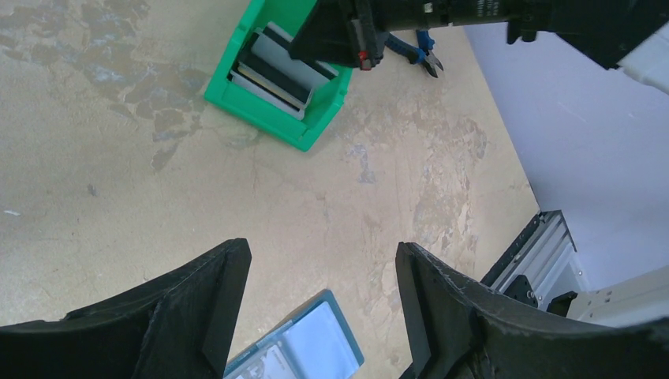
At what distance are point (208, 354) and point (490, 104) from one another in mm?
658

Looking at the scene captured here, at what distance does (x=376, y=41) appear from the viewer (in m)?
0.28

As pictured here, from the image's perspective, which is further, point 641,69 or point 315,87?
point 315,87

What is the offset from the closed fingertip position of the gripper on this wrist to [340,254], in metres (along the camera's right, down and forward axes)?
(0.009, 0.054, 0.271)

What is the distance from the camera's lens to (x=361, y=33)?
10.75 inches

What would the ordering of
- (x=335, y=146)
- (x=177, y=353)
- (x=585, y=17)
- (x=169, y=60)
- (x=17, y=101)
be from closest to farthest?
(x=177, y=353) → (x=585, y=17) → (x=17, y=101) → (x=169, y=60) → (x=335, y=146)

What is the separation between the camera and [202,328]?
98 millimetres

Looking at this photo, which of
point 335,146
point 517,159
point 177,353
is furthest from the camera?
point 517,159

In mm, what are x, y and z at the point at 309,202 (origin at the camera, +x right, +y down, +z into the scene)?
(-35, 14, 407)

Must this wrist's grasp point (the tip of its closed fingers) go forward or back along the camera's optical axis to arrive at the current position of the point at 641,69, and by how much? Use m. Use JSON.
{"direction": "forward", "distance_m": 0.057}

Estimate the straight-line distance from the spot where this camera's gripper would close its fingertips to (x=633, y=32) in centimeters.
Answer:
21.6

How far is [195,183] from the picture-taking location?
1.118 feet

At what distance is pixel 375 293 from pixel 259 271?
15.8 centimetres

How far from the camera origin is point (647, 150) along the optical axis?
1.795 ft

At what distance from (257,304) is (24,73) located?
29.1 centimetres

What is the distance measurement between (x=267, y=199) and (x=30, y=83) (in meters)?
0.23

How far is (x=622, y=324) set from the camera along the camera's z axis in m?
0.36

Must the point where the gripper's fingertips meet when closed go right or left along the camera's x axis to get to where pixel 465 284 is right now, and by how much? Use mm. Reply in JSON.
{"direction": "right", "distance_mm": 42}

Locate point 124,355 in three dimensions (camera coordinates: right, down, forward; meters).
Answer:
(-0.040, 0.030, 0.062)

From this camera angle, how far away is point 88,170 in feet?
0.97

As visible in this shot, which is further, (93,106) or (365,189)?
(365,189)

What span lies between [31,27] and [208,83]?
0.15m

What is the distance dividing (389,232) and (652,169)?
0.46m

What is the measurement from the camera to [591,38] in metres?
0.21

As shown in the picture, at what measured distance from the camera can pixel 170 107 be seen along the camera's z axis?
33.8 cm

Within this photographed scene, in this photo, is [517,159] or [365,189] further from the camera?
[517,159]

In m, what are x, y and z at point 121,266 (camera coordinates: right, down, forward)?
(-0.193, 0.067, 0.298)
